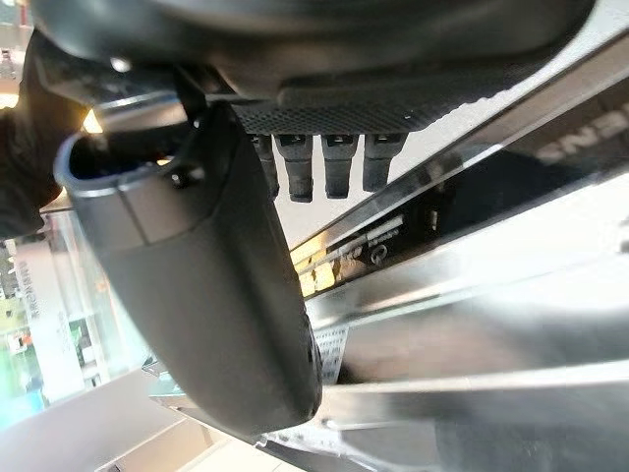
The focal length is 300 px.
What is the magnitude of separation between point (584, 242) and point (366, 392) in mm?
73

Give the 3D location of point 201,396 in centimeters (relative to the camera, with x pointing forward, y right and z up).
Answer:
(7.5, -2.8, -3.8)

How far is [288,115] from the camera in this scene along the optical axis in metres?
0.07

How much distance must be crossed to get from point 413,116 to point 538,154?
33 mm

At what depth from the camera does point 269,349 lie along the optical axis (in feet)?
0.23

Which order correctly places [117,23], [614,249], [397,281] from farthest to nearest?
[397,281]
[614,249]
[117,23]

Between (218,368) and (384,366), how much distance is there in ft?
0.17

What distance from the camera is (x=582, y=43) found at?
0.10m

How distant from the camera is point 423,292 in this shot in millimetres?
99

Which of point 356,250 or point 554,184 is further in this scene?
point 356,250

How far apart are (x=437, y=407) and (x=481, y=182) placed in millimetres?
65

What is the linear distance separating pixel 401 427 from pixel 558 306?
0.06m

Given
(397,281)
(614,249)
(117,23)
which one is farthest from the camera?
(397,281)

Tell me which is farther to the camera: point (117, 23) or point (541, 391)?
point (541, 391)

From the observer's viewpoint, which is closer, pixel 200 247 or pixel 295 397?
pixel 200 247

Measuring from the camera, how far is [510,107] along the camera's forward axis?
0.08 metres

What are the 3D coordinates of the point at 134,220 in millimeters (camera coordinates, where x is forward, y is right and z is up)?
(49, -30, 4)

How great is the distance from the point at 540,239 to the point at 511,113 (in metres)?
0.04

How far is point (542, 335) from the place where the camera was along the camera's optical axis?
6.8cm

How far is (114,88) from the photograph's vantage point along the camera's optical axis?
5.0cm

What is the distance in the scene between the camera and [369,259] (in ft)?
0.41

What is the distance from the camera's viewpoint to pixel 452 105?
0.07 m

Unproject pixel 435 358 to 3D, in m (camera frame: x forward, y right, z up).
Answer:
(0.084, 0.035, -0.032)
